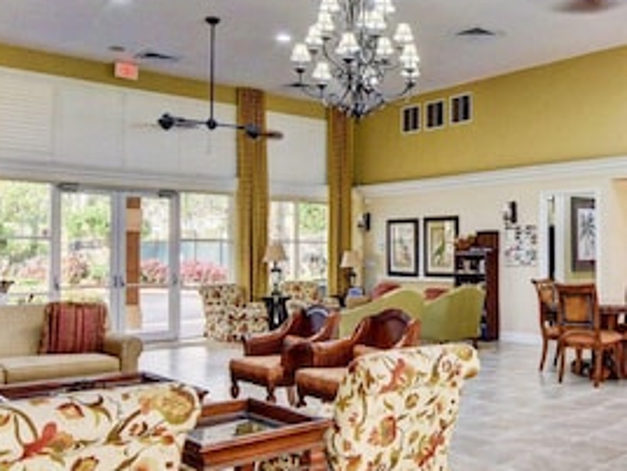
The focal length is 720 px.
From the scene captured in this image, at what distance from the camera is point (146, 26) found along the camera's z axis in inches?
360

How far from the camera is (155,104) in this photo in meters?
11.4

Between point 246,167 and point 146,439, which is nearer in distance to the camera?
point 146,439

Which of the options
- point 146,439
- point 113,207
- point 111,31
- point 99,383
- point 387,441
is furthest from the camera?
point 113,207

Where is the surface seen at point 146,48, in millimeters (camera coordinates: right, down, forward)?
(-2101, -2466, 10121)

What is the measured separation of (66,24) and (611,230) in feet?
23.6

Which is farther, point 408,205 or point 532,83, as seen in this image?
point 408,205

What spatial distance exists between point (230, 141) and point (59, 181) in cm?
260

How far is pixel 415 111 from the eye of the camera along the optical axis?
40.4ft

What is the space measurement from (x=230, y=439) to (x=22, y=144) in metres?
8.28

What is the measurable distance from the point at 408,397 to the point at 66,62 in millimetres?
8837

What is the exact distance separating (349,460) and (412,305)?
21.1 feet

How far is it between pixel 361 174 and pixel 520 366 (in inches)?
242

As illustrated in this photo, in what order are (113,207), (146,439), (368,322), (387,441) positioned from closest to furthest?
(146,439), (387,441), (368,322), (113,207)

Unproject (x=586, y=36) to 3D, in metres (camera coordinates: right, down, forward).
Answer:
(3.47, -2.54, 8.65)

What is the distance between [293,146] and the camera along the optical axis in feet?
41.6

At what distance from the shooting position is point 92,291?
11006 mm

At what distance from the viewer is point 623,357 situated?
22.6ft

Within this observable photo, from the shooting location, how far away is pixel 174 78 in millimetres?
11560

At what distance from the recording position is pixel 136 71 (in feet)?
36.4

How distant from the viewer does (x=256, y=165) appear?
12.0m

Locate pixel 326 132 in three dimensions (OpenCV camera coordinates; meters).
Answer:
(0.31, -1.83, 13.02)

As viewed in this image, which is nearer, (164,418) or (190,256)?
(164,418)
